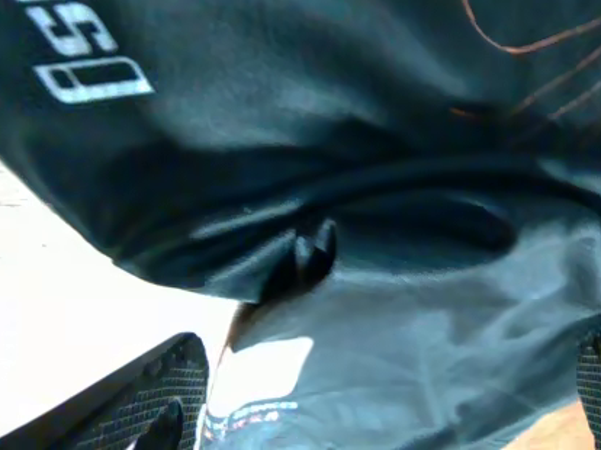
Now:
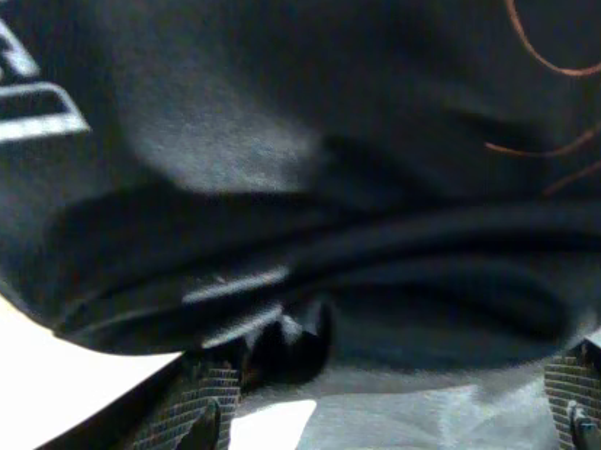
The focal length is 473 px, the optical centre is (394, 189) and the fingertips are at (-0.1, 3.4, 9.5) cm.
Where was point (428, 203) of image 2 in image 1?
[408, 153]
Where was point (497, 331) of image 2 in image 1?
[462, 247]
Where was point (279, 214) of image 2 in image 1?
[290, 162]
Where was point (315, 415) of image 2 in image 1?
[311, 355]
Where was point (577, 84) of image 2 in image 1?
[516, 60]
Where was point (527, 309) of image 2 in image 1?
[486, 232]
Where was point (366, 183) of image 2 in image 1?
[358, 139]
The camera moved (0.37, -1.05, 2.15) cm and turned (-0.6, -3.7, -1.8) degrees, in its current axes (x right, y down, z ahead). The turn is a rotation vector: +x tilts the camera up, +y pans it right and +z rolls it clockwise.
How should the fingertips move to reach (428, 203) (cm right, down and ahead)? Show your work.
In image 1: (408, 153)
Lens distortion: small
Corrected for the turn = (408, 153) rotated by (0.6, 3.7, 1.8) degrees = (440, 149)
Disparity in y = 149 − 203 = -54 px
Pixels from centre = 149 − 189 = -40 px
Depth = (focal length × move down − pixels from centre × move ahead) ÷ disparity = (473 × (-1.05) − (-40) × 2.15) ÷ (-54) = (-496.65 − (-86)) ÷ (-54) = -410.65 ÷ (-54) = 7.6 cm
Right of the camera = (x − centre x) × depth ÷ focal length = (428 − 394) × 7.6 ÷ 473 = 0.5 cm
Down from the camera = (y − centre y) × depth ÷ focal length = (203 − 189) × 7.6 ÷ 473 = 0.2 cm
Offset = (right, down, depth) − fingertips = (0.5, 0.2, 7.6) − (-0.1, 3.4, 9.5) = (0.6, -3.2, -1.9) cm
If I closed now, would that point be between the fingertips? no
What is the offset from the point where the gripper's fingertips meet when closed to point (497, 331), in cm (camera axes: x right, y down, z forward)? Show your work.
In image 1: (462, 247)
Lens distortion: small
Corrected for the turn = (462, 247) rotated by (0.6, 3.7, 1.8) degrees = (492, 245)
Disparity in y = 245 − 331 = -86 px
Pixels from centre = 245 − 189 = 56 px
Depth = (focal length × move down − pixels from centre × move ahead) ÷ disparity = (473 × (-1.05) − 56 × 2.15) ÷ (-86) = (-496.65 − 120.4) ÷ (-86) = -617.05 ÷ (-86) = 7.2 cm
Right of the camera = (x − centre x) × depth ÷ focal length = (497 − 394) × 7.2 ÷ 473 = 1.6 cm
Down from the camera = (y − centre y) × depth ÷ focal length = (331 − 189) × 7.2 ÷ 473 = 2.2 cm
Offset = (right, down, depth) − fingertips = (1.6, 2.2, 7.2) − (-0.1, 3.4, 9.5) = (1.7, -1.2, -2.3) cm
If I closed now, would that point be between the fingertips? no
